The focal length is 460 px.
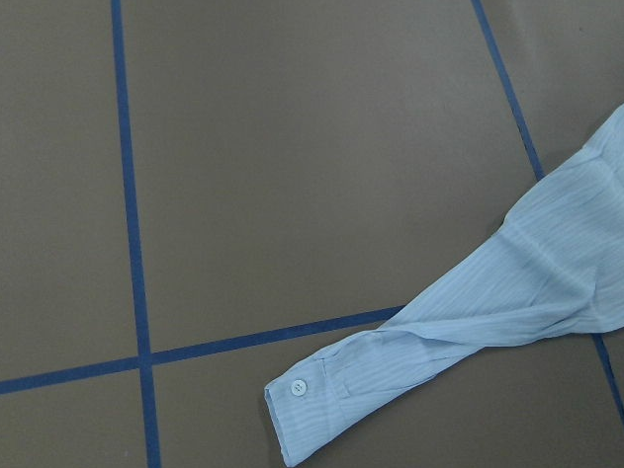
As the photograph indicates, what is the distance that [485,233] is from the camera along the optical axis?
0.33m

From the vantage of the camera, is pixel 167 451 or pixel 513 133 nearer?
pixel 167 451

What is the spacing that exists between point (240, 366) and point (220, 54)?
0.700ft

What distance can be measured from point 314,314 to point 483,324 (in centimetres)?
11.5

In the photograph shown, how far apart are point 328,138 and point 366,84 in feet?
0.17

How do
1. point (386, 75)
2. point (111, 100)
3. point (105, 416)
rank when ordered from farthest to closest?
point (386, 75)
point (111, 100)
point (105, 416)

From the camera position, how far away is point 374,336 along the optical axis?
299 mm

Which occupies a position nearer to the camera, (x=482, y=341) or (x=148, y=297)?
(x=148, y=297)

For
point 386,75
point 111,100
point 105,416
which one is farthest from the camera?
point 386,75

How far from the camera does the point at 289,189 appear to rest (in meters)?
0.31

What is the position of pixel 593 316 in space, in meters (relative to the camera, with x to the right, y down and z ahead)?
(0.201, 0.059, 0.327)

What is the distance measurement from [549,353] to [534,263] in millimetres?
64

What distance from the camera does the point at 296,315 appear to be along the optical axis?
0.986 feet

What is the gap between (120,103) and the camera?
0.31 meters

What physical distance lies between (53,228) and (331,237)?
0.581ft

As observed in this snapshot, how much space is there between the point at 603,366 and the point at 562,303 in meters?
0.06

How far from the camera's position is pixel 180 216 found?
30.0 centimetres

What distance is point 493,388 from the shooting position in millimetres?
311

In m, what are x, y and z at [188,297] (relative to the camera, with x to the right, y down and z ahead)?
(-0.079, 0.041, 0.293)

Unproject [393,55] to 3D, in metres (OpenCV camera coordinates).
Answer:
(0.060, -0.132, 0.342)

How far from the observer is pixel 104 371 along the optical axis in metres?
0.28

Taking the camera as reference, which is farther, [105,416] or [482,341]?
[482,341]

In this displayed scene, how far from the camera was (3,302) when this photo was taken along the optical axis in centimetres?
27.7
